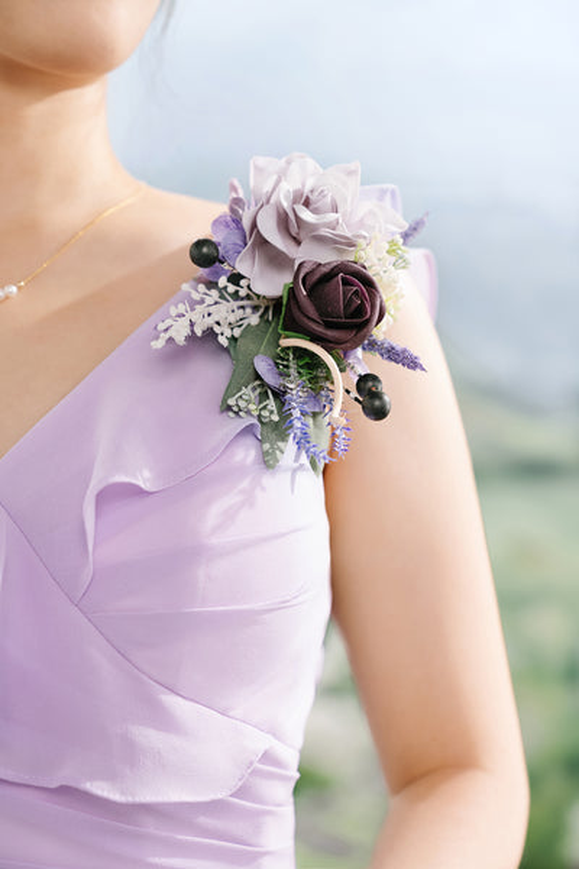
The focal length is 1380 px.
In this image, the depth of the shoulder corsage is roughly 66.8 centimeters.
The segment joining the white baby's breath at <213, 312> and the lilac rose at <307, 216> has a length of 6.9 centimeters.
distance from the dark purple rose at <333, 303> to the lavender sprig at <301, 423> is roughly 6.0 centimeters
